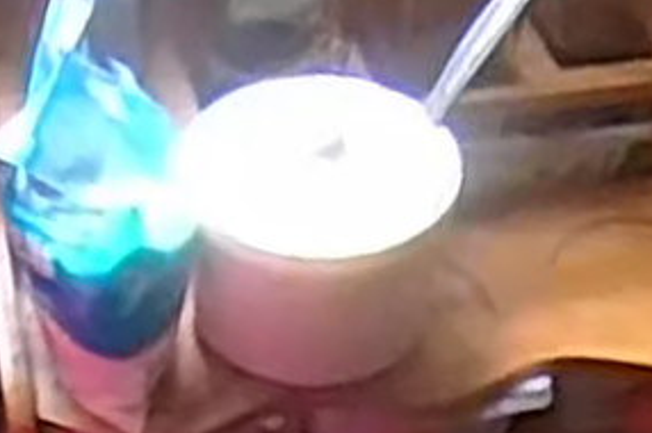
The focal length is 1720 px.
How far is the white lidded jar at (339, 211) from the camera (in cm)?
64.1
